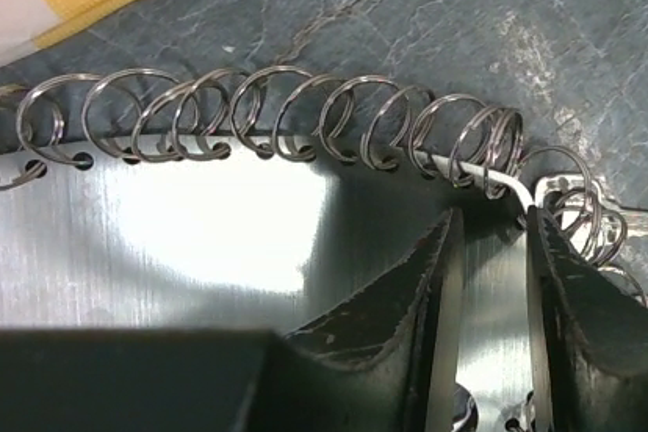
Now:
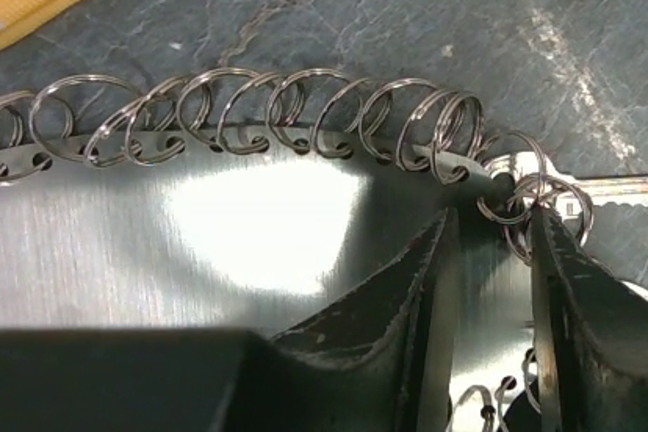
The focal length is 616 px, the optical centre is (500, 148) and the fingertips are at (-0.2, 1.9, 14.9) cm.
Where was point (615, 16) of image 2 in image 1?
out of view
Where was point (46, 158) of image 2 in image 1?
[87, 158]
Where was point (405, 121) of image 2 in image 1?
[454, 138]
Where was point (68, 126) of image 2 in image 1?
[114, 124]
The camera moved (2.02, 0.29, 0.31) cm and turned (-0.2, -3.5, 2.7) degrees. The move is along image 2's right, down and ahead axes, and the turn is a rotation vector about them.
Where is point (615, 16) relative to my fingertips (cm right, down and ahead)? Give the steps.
In image 1: out of view, so can't triangulate
Depth by eye ≈ 15.7 cm
Right of the camera = (x - centre x) × depth / focal length = (615 - 500) × 15.7 / 616 = 2.9 cm
Down from the camera = (y - centre y) × depth / focal length = (16 - 148) × 15.7 / 616 = -3.4 cm
From the fingertips = (right, down, depth) - fingertips = (2.9, -3.4, 15.7) - (-0.2, 1.9, 14.9) = (3.1, -5.3, 0.8) cm
Would closing now pinch that exact spot? no
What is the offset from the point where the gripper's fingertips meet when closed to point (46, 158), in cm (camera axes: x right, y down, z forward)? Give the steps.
In image 1: (87, 158)
Lens distortion: small
With the camera's turn undone = (87, 158) rotated by (0.2, 3.5, -2.7) degrees = (140, 173)
Parallax in x = 140 - 46 = 94 px
Pixels from centre = 140 - 500 = -360 px
Depth = (focal length × move right - pixels from centre × move ahead) / parallax = (616 × 2.02 - (-360) × 0.31) / 94 = (1244.32 - (-111.6)) / 94 = 1355.92 / 94 = 14.4 cm
Right of the camera ≈ -10.8 cm
Down from the camera ≈ 0.2 cm
From the fingertips = (right, down, depth) - fingertips = (-10.8, 0.2, 14.4) - (-0.2, 1.9, 14.9) = (-10.6, -1.7, -0.5) cm
Would closing now pinch that exact spot? no
